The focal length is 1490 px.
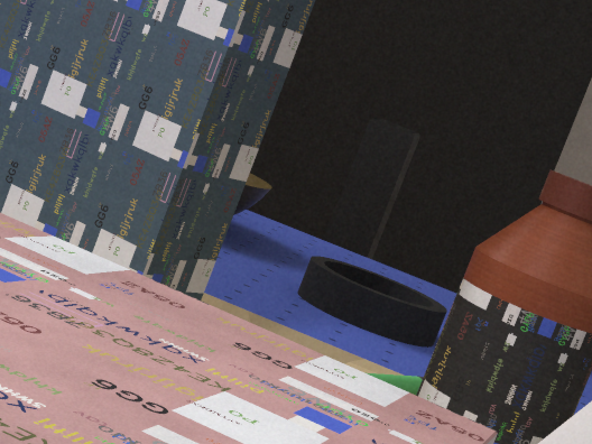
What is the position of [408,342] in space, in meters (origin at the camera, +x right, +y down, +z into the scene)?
(0.070, 0.075, 0.923)

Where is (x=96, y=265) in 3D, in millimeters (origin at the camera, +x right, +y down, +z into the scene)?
(-69, 15, 519)

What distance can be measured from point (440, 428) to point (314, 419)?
65 mm

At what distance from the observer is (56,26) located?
67.9 centimetres

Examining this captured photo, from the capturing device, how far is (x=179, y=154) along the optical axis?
640mm

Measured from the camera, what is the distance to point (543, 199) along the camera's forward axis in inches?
23.96

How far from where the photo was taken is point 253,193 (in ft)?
3.50

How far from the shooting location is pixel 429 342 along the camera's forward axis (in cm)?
94.0

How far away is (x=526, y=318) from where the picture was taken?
23.13 inches

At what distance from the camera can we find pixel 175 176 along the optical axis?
25.19 inches

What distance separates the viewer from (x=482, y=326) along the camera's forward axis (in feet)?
1.95

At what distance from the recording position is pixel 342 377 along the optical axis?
0.49m

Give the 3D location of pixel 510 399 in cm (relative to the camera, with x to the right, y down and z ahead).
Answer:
(8.6, 7.1, 59.0)
